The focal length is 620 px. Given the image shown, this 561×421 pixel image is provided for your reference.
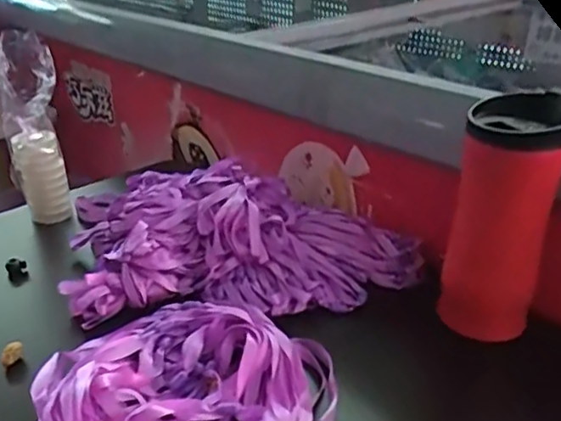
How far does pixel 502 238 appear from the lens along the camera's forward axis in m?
0.494

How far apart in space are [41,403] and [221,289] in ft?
0.680

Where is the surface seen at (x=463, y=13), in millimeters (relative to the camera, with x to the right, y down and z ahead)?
(350, -378, 1231)

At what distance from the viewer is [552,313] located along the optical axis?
550 mm

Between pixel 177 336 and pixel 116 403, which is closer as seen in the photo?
pixel 116 403

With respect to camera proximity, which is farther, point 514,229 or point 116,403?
point 514,229

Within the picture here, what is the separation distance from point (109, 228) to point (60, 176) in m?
0.138

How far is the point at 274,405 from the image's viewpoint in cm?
42.0

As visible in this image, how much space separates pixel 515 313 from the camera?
521 mm

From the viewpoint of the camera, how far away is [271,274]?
22.76 inches

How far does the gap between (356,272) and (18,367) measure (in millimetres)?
322

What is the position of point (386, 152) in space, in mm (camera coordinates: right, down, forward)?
(112, -62, 673)

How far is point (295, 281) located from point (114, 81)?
0.651m

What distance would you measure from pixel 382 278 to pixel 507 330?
5.07 inches

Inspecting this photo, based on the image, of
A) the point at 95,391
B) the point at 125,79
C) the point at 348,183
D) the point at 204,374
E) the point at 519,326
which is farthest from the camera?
the point at 125,79

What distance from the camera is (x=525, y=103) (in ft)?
1.639

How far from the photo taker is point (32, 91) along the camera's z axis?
0.708 m

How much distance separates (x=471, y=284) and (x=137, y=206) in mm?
329

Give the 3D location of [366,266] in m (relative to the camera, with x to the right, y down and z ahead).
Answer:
(0.084, 0.056, 0.619)

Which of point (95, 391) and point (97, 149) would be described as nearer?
point (95, 391)

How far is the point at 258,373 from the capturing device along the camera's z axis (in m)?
0.445

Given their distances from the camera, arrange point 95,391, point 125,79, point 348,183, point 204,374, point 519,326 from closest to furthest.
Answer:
point 95,391 < point 204,374 < point 519,326 < point 348,183 < point 125,79

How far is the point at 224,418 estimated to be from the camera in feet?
1.400
